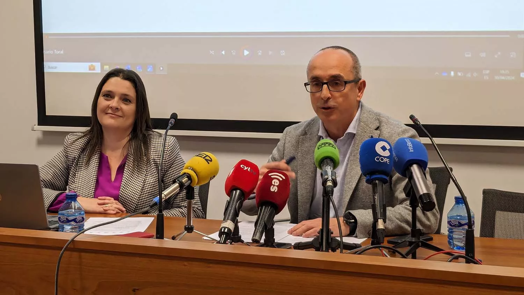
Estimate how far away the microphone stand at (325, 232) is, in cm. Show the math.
Opposite edges: (332, 170), (332, 251)
True size ≈ 20.0 cm
Apparent size = 251 - 170 = 81 px
Focal length ≈ 470 px
Depth = focal length × true size / apparent size = 470 × 20.0 / 81 = 116.0 cm
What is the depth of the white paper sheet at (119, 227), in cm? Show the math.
Opposite edges: (84, 226), (149, 225)
True size ≈ 24.5 cm
Apparent size = √((149 - 84)² + (226 - 225)²) = 65 px
Depth = focal length × true size / apparent size = 470 × 24.5 / 65 = 177.2 cm
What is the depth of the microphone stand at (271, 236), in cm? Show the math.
Opposite edges: (255, 245), (291, 245)
True size ≈ 10.1 cm
Apparent size = 291 - 255 = 36 px
Depth = focal length × true size / apparent size = 470 × 10.1 / 36 = 131.9 cm
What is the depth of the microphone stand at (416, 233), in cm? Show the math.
Opposite edges: (408, 178), (442, 251)
True size ≈ 23.1 cm
Apparent size = √((442 - 408)² + (251 - 178)²) = 81 px
Depth = focal length × true size / apparent size = 470 × 23.1 / 81 = 134.0 cm
